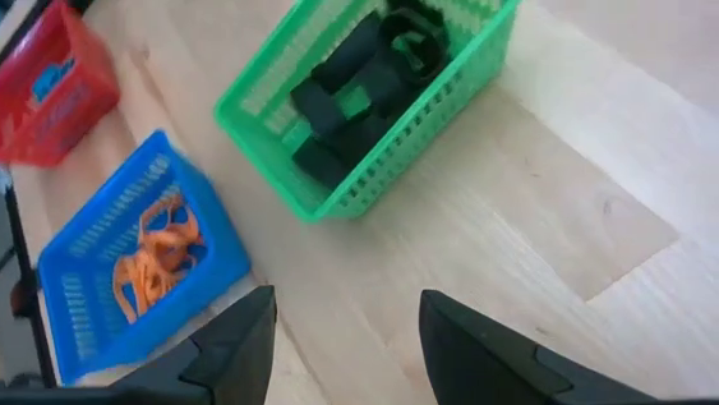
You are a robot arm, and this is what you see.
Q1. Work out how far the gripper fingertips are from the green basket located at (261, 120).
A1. Distance from the claw tips to the green basket located at (261, 120) is estimated at 7.7in.

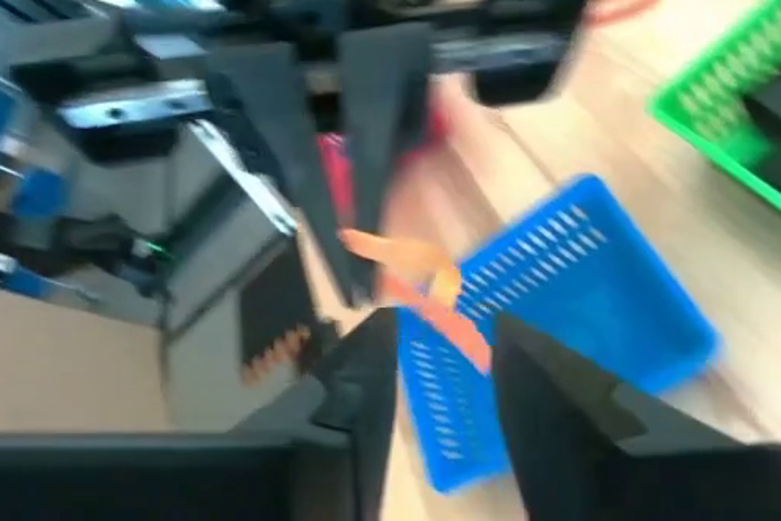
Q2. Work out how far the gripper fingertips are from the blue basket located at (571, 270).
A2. Distance from the claw tips to the blue basket located at (571, 270) is estimated at 8.9in.

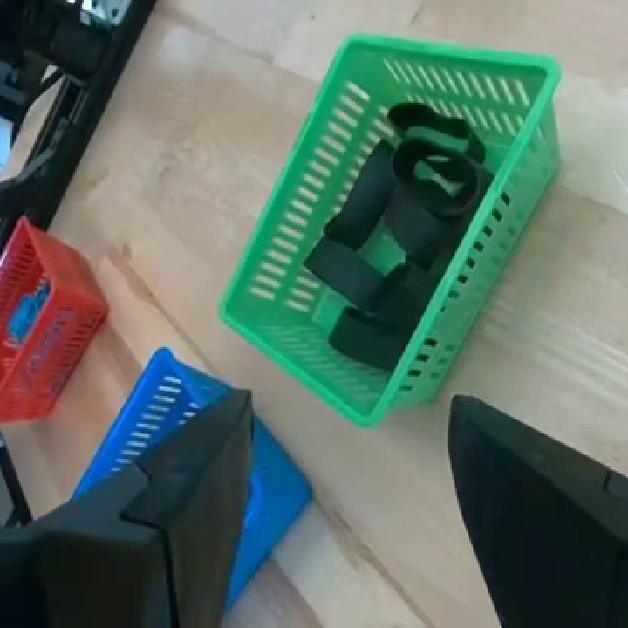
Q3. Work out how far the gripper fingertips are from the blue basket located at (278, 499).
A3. Distance from the claw tips to the blue basket located at (278, 499) is estimated at 6.8in.

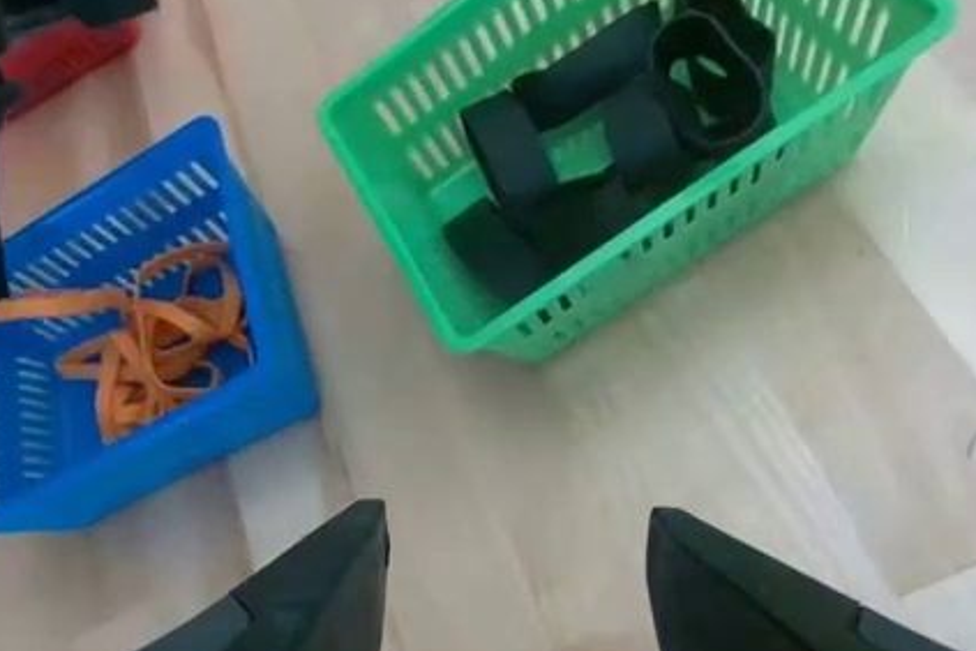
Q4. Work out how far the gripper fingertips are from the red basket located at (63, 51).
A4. Distance from the claw tips to the red basket located at (63, 51) is estimated at 15.9in.

